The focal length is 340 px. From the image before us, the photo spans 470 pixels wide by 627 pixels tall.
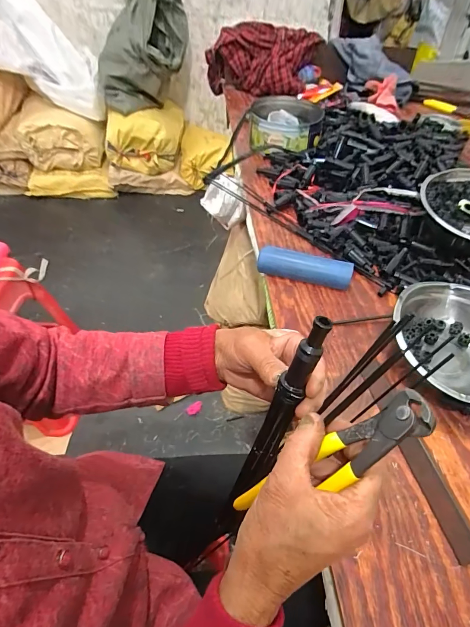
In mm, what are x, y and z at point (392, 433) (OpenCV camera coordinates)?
(99, 76, 188)

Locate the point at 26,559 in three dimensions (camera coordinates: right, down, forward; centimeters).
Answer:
(-12.7, 15.5, 19.8)

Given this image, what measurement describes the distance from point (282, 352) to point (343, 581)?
0.236 meters

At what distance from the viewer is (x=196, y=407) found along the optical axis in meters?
1.282

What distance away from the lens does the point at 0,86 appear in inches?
92.85

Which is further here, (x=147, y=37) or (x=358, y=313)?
(x=147, y=37)

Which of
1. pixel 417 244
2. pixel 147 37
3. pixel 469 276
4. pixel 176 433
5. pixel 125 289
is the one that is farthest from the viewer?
pixel 147 37

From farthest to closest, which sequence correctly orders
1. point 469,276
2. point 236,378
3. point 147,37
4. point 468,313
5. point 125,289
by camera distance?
1. point 147,37
2. point 125,289
3. point 469,276
4. point 468,313
5. point 236,378

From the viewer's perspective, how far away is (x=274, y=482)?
0.640ft

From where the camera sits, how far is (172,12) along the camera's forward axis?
2.339m

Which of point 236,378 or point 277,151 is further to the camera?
point 277,151

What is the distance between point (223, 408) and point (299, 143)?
87.9 centimetres

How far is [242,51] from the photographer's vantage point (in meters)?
1.301

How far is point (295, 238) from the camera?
0.710 meters

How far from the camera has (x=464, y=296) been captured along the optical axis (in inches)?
20.13

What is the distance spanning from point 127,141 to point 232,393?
1.749m

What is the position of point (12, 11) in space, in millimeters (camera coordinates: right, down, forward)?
(-1045, -1395, 2263)

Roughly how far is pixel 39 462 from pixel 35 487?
0.054ft

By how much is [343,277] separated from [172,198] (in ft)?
6.763

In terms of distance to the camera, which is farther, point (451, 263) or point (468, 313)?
point (451, 263)

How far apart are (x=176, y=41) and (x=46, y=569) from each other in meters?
2.620

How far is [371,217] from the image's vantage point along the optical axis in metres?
0.716

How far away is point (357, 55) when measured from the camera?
4.282 feet
